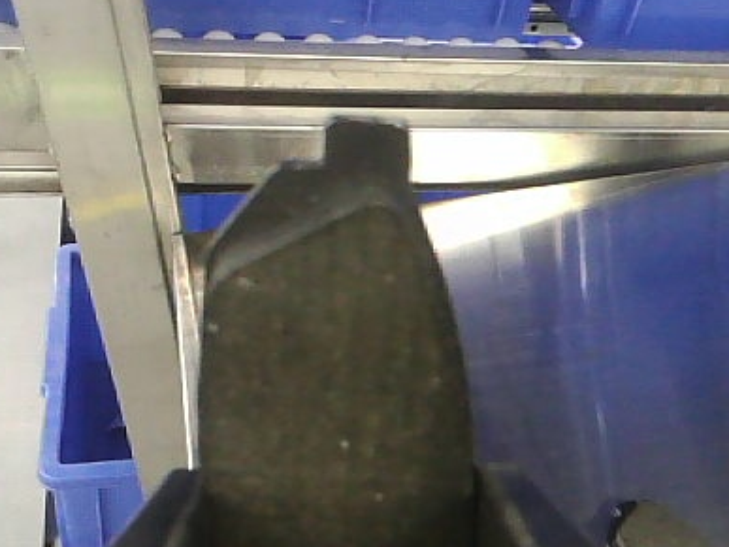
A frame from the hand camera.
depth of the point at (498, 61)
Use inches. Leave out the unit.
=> 24.2
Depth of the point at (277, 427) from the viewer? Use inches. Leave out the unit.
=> 4.3
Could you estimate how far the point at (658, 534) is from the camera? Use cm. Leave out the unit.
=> 38.4
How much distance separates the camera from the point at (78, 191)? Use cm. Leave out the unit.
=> 54.4
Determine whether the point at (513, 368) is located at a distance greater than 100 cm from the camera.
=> nope
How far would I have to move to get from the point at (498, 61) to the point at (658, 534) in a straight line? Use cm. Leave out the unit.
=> 33.8
